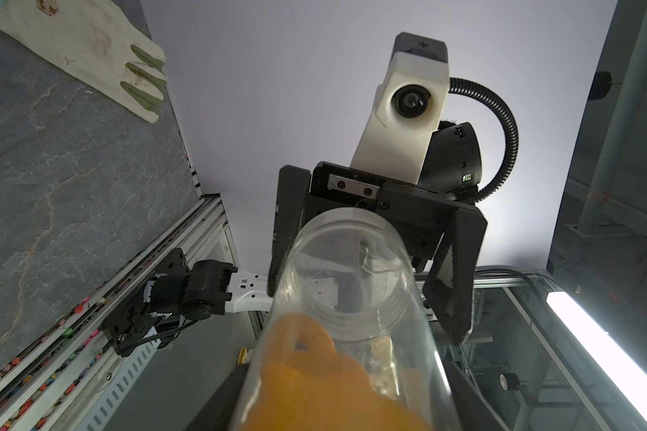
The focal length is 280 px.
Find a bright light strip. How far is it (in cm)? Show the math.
Pixel: (633, 381)
Edge pixels: (623, 394), (646, 374)
Apparent size = sqrt((646 - 623)^2 + (394 - 374)^2) = 30 px
True size ≈ 5.7 cm
Distance from the camera = focal length * true size / apparent size = 280 * 5.7 / 30 = 53.2 cm
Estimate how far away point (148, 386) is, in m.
0.47
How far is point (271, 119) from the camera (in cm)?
64.9
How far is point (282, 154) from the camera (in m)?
0.69
